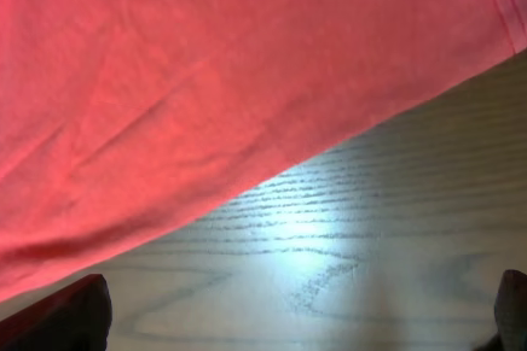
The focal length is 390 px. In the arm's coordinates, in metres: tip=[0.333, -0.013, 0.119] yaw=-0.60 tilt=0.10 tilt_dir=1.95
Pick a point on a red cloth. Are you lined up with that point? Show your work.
Red cloth: pixel (143, 72)
Spot straight below the gripper: (321, 138)
Offset right in the image ≈ -0.097 m
Offset up in the image ≈ 0.034 m
Image right, in the arm's axes = (cos(yaw), sin(yaw)) = (cos(-0.60), sin(-0.60)) = (0.825, -0.565)
Image up, in the arm's axes = (-sin(yaw), cos(yaw)) = (0.565, 0.825)
Move = offset right × image right + offset up × image up = -0.097 × (0.825, -0.565) + 0.034 × (0.565, 0.825) = (-0.061, 0.083) m
Target = tip + move = (0.333, -0.013) + (-0.061, 0.083) = (0.272, 0.070) m
Length of the move = √((-0.061)² + 0.083²) = 0.103 m
Lined up (within 0.02 m)? 0.103 ≥ 0.02, so no
